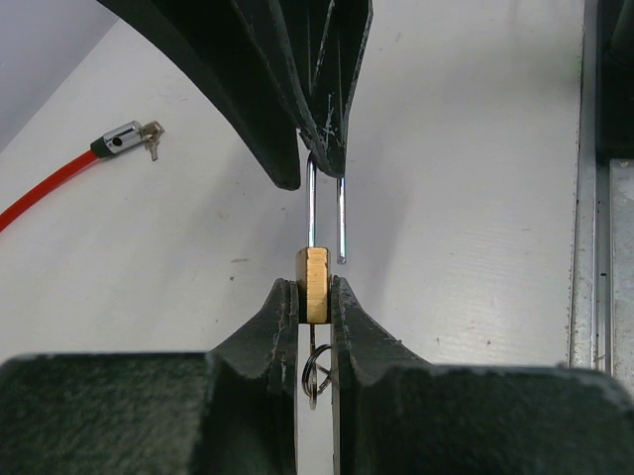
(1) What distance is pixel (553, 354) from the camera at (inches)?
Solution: roughly 8.5 in
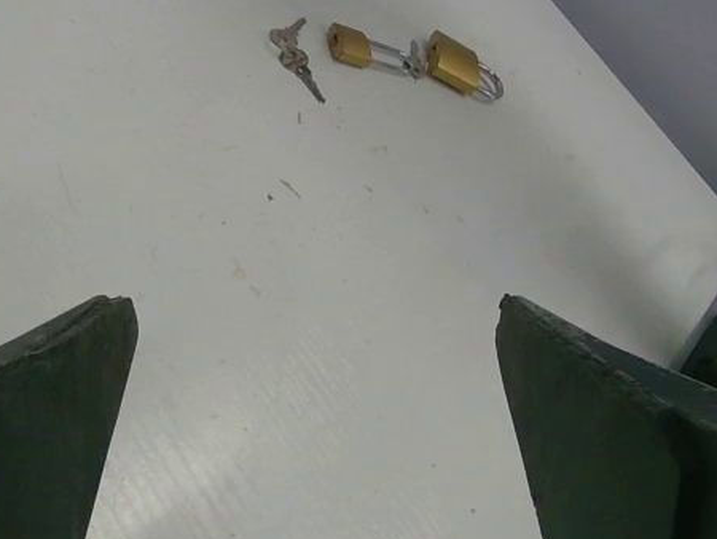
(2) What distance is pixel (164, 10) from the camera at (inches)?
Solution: roughly 14.3 in
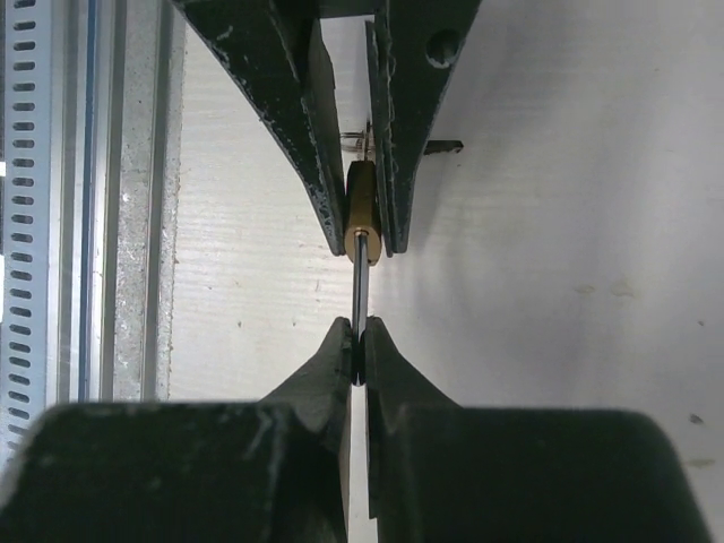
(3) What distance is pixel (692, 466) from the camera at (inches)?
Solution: roughly 6.3 in
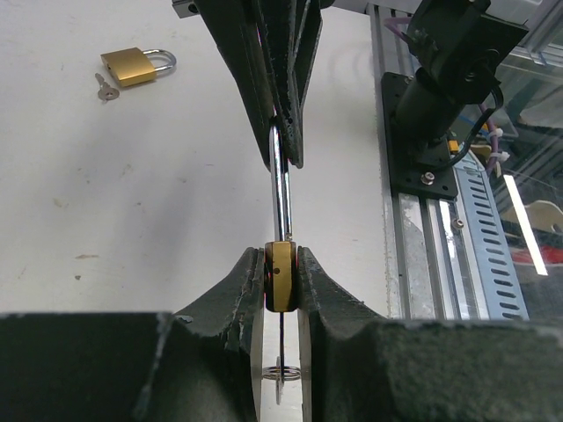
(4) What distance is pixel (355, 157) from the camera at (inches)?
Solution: roughly 14.1 in
